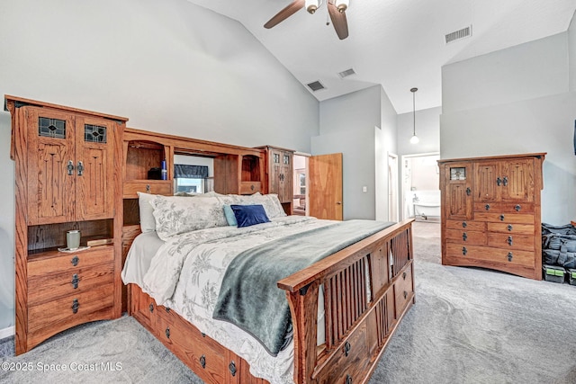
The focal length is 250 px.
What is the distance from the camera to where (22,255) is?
1859 mm

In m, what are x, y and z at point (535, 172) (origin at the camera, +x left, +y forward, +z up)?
(-3.21, 3.28, 0.26)

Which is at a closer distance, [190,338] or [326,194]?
[190,338]

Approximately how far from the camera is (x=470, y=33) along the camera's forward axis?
3.68m

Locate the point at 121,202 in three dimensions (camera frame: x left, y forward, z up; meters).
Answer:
(1.56, 2.36, -0.10)

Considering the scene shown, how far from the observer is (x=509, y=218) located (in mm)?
3441

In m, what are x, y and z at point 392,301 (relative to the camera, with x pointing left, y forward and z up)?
(-0.84, 2.02, -0.88)

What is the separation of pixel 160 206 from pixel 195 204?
1.01ft

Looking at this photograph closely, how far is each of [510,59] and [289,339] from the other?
5.24 metres

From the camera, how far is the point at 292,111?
5.08 m

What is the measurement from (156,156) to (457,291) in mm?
3880

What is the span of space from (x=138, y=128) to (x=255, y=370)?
9.15 feet

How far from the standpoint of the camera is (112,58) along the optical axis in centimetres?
268

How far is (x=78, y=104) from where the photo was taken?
2467mm

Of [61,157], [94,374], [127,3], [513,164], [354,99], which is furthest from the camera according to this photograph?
[354,99]

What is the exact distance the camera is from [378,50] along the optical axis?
13.3ft

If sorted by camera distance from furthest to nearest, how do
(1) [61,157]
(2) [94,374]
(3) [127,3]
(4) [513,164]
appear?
(4) [513,164] > (3) [127,3] > (1) [61,157] > (2) [94,374]

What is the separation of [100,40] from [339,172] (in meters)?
4.09

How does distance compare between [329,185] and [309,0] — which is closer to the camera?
[309,0]

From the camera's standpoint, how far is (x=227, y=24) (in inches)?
151

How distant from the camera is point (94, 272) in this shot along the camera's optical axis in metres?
2.21

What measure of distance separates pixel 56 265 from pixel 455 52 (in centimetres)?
581

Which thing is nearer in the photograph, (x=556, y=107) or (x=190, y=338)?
(x=190, y=338)
